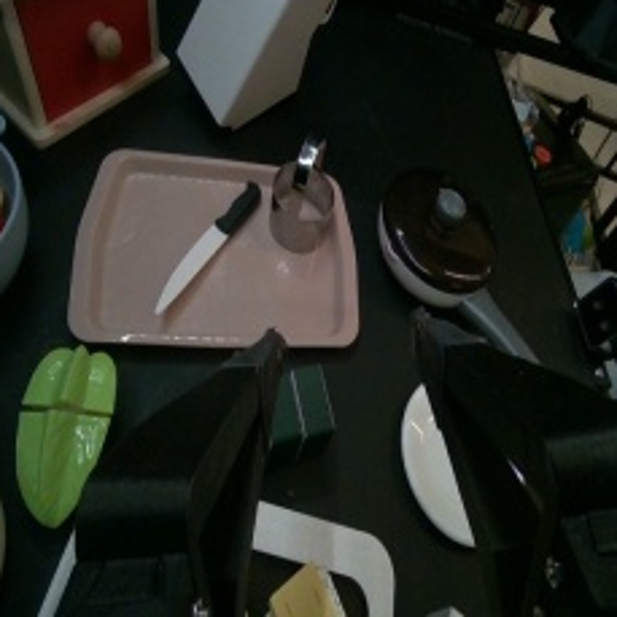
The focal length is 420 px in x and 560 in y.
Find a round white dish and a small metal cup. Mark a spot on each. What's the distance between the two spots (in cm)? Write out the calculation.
Round white dish: pixel (435, 483), depth ≈ 32.2 cm
Small metal cup: pixel (303, 206), depth ≈ 38.1 cm
Gap across the image ≈ 19.7 cm
Depth gap = 38.1 - 32.2 = 5.9 cm
Distance = √(gap across the image² + depth gap²) = √(19.7² + 5.9²) = 20.6 cm
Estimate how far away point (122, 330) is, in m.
0.325
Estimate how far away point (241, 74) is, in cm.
41.2
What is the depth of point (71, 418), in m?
0.256
